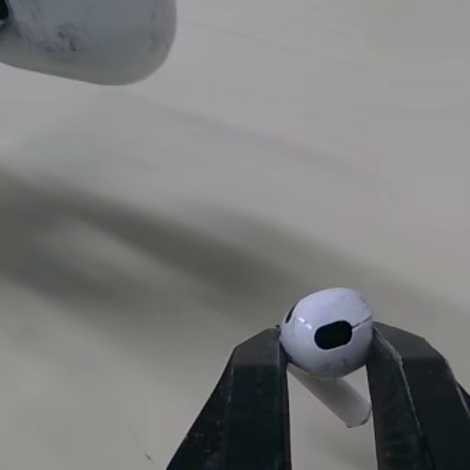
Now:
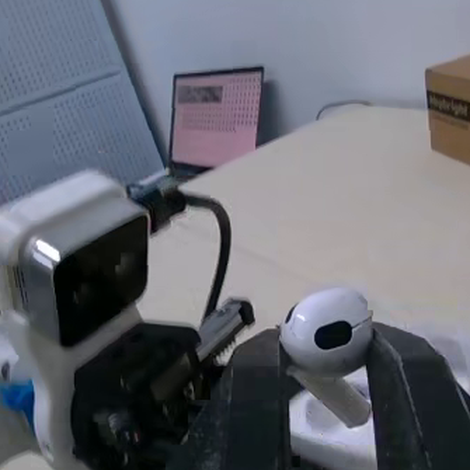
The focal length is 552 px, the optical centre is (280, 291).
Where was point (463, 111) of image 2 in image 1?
out of view
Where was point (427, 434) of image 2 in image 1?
on the gripper
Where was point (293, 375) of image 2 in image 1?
on the gripper
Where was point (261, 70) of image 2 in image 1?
out of view
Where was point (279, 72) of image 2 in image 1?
out of view
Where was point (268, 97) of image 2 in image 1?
out of view
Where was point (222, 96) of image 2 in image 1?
out of view
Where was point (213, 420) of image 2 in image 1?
on the gripper
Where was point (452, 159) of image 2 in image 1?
out of view
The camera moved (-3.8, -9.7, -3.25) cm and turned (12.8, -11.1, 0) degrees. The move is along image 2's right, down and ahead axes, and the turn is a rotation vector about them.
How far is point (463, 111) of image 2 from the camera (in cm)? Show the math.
Match in image 1: out of view, so can't triangulate
Depth ≈ 56.1 cm
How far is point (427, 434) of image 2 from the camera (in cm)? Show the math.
Match in image 1: it moves with the camera, so can't triangulate
Depth ≈ 6.7 cm
